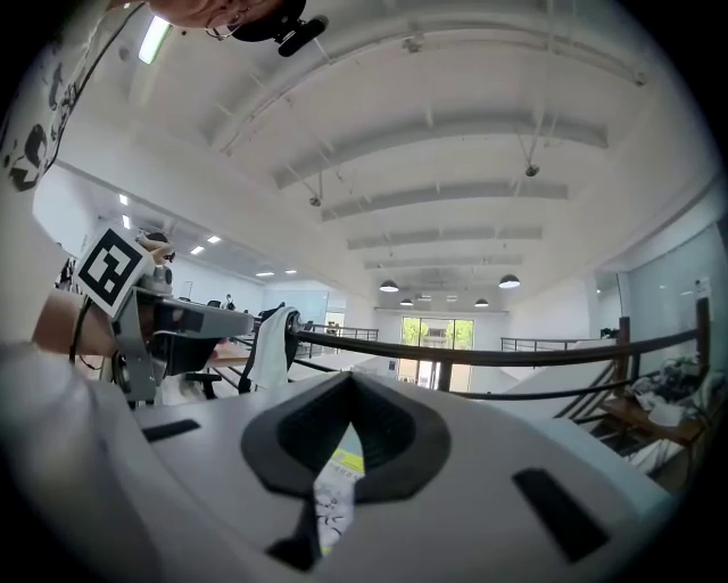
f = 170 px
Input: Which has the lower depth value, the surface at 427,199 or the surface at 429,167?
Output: The surface at 429,167.
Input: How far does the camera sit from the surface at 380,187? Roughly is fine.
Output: 11 feet.
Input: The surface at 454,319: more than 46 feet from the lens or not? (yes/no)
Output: No.
